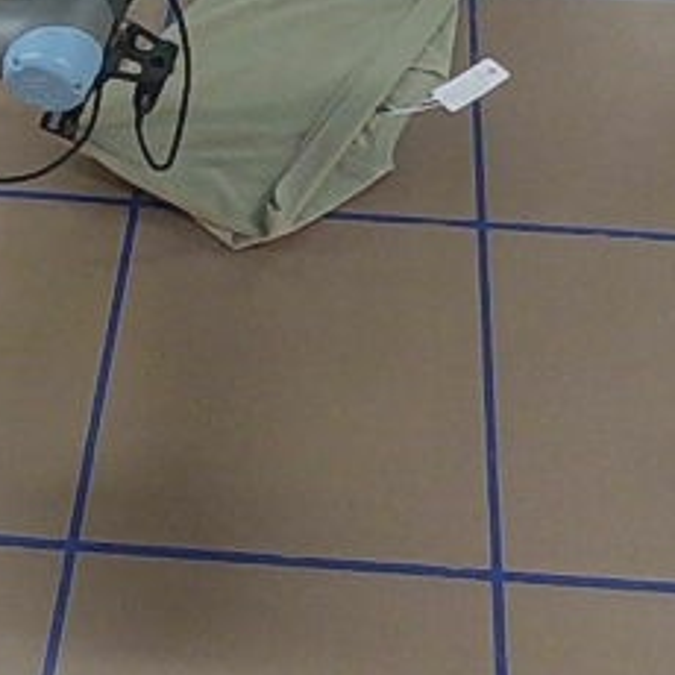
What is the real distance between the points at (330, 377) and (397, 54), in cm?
46.6
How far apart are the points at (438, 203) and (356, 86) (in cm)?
19.4
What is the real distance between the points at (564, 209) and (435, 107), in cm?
20.7
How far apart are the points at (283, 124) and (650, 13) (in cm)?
53.1
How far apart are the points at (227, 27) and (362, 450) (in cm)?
60.0
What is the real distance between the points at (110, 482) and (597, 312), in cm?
54.4
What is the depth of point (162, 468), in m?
1.064
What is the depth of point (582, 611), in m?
0.984
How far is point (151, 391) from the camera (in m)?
1.114
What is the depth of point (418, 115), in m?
1.324
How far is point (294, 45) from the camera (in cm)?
138.2
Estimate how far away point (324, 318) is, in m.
1.161
